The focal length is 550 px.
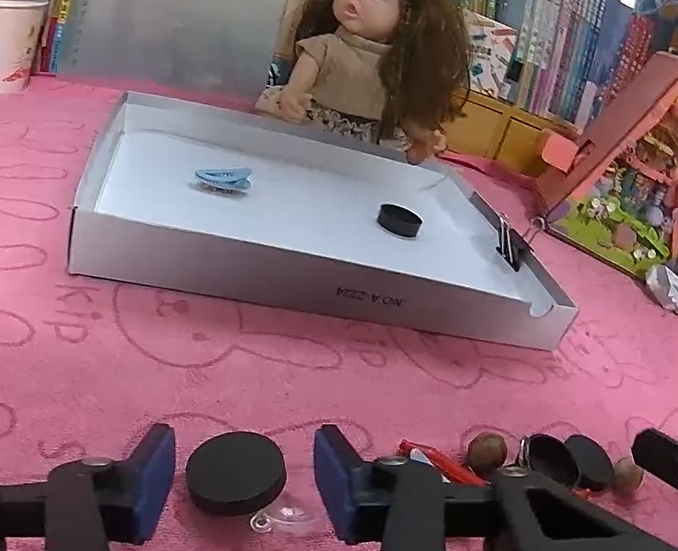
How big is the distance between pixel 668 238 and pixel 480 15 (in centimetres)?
34.4

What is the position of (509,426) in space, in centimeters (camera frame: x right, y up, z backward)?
(8.9, -7.6, -26.8)

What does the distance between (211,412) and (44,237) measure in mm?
141

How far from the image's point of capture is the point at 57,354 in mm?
200

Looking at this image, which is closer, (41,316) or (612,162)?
(41,316)

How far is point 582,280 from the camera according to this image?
49.4 centimetres

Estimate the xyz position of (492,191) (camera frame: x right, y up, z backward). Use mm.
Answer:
(182, 99, -630)

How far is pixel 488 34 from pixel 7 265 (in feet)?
2.01

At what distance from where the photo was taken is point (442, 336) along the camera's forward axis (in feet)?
1.03

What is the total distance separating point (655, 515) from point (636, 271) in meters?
0.38

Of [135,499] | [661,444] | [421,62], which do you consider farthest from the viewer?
[421,62]

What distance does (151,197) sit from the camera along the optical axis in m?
0.33

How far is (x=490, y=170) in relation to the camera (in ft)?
2.28

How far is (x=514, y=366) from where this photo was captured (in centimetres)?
31.6

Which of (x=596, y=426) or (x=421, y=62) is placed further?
(x=421, y=62)

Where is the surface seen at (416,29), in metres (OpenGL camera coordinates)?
(0.079, 0.231, -0.483)

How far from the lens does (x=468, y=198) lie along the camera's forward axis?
0.48m

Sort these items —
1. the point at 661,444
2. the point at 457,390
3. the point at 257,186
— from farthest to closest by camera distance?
the point at 257,186 → the point at 457,390 → the point at 661,444

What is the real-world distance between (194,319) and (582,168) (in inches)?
18.50

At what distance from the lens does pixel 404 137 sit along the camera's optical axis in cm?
55.9

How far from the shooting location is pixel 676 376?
15.63 inches

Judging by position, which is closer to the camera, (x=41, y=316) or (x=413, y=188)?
(x=41, y=316)

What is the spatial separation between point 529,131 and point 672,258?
258 millimetres
